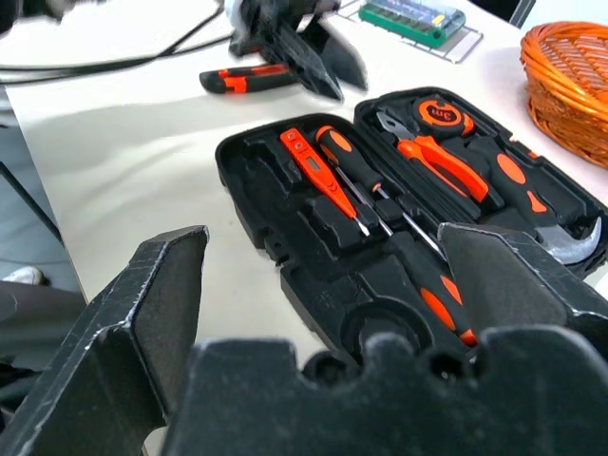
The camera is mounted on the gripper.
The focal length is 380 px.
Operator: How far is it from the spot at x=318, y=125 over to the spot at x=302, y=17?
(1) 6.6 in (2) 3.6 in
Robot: (2) 3.6 in
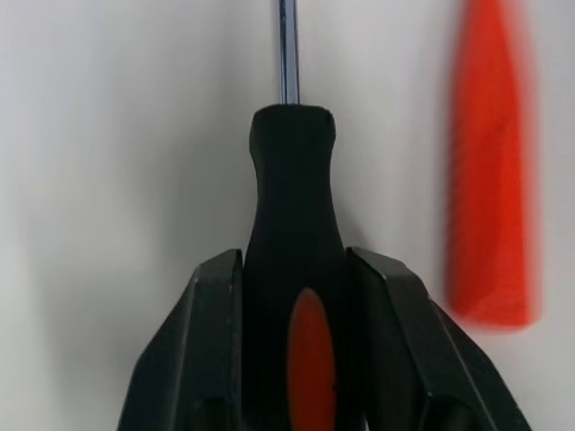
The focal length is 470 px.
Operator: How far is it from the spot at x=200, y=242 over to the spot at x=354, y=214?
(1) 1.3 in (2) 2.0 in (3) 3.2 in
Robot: (1) 1.3 in
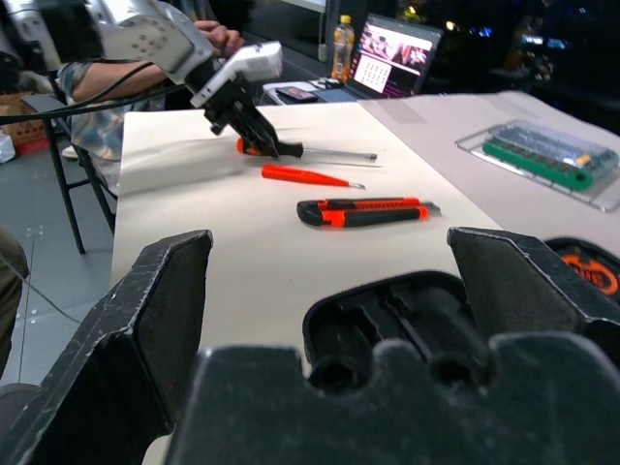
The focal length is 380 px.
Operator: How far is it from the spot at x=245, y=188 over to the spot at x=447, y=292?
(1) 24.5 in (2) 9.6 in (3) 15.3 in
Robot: (2) 9.6 in
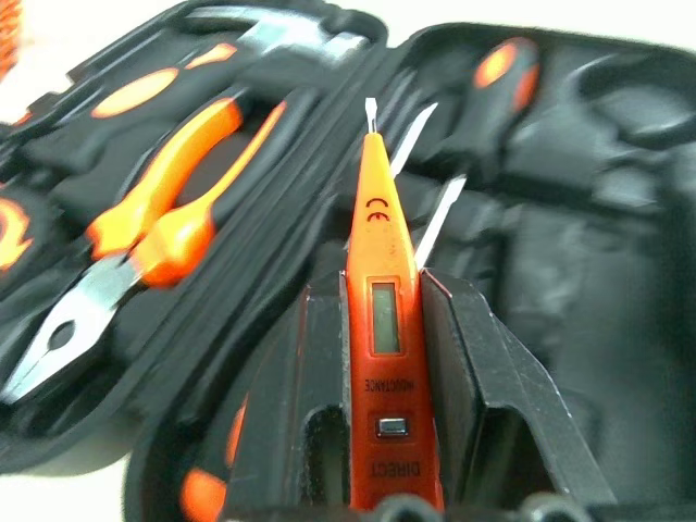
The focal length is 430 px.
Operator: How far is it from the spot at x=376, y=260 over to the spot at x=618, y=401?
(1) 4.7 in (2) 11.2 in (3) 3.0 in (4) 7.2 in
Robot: (3) 3.0 in
